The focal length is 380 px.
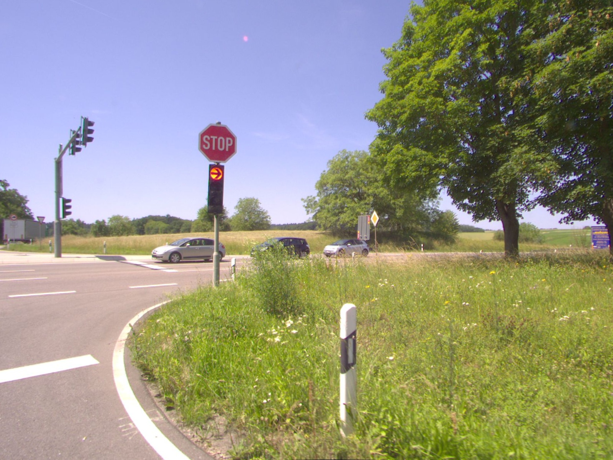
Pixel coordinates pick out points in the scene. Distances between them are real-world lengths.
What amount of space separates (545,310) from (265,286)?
4.79 m

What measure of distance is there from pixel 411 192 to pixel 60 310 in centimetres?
1358

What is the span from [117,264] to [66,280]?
625cm

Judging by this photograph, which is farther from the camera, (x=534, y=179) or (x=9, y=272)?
(x=9, y=272)

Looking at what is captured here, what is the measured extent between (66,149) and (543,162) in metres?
22.2

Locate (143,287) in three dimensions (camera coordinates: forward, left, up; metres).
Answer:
(12.50, 5.24, -1.78)

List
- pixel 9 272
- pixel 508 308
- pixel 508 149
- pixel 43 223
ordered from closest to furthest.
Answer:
pixel 508 308 < pixel 508 149 < pixel 9 272 < pixel 43 223

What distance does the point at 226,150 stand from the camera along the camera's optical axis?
949cm

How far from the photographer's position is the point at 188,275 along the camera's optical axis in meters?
16.1

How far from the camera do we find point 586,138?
1122 cm

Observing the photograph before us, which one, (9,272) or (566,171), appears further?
(9,272)

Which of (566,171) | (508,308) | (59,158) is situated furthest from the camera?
(59,158)

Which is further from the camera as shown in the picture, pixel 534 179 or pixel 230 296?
pixel 534 179

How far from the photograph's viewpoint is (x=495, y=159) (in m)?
13.7

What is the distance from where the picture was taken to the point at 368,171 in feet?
177

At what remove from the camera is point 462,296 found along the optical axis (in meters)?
6.69

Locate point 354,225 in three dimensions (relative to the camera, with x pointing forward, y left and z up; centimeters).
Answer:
(4624, -596, 55)

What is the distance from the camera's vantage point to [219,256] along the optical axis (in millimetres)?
23903

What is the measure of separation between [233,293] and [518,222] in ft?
41.6

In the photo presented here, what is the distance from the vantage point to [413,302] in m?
6.51

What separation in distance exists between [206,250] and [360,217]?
24.4 m

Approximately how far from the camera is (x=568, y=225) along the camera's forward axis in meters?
14.3

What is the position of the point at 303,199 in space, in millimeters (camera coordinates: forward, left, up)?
(53119, 350, 4141)
